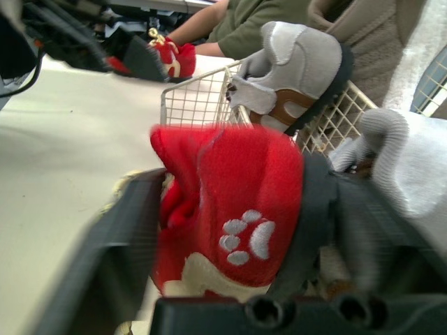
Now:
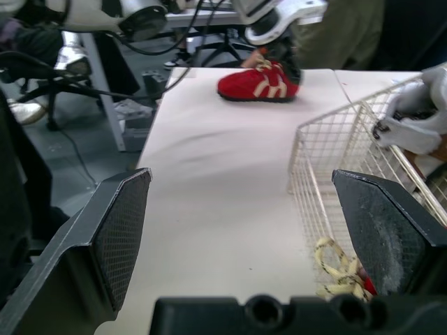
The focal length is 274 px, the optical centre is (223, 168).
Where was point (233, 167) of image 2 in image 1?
[107, 141]
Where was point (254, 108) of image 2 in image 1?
[145, 85]
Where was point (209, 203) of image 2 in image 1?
[69, 176]
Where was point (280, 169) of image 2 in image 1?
hidden
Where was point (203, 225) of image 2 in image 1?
[55, 200]
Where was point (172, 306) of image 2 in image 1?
on the gripper
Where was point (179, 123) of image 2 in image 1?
[54, 92]
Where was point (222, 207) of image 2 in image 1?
[84, 181]
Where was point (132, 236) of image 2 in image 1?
on the gripper
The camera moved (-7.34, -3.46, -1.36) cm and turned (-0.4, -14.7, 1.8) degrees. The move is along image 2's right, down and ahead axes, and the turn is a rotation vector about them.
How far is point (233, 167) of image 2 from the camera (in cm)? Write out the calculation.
In image 1: (107, 141)
Lens distortion: small
Without the rotation = (107, 141) rotated by (0.4, 14.7, -1.8) degrees = (182, 143)
Shift in x = 182 - 233 = -51 px
Pixels from centre = 182 - 223 = -41 px
Depth = (focal length * move right - pixels from centre * move ahead) / shift = (274 * (-7.34) - (-41) * (-1.36)) / (-51) = (-2011.16 - 55.76) / (-51) = -2066.92 / (-51) = 40.5 cm
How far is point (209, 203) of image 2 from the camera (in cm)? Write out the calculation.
In image 1: (69, 176)
Lens distortion: small
Without the rotation = (69, 176) rotated by (0.4, 14.7, -1.8) degrees = (152, 177)
Shift in x = 152 - 209 = -57 px
Pixels from centre = 152 - 223 = -71 px
Depth = (focal length * move right - pixels from centre * move ahead) / shift = (274 * (-7.34) - (-71) * (-1.36)) / (-57) = (-2011.16 - 96.56) / (-57) = -2107.72 / (-57) = 37.0 cm
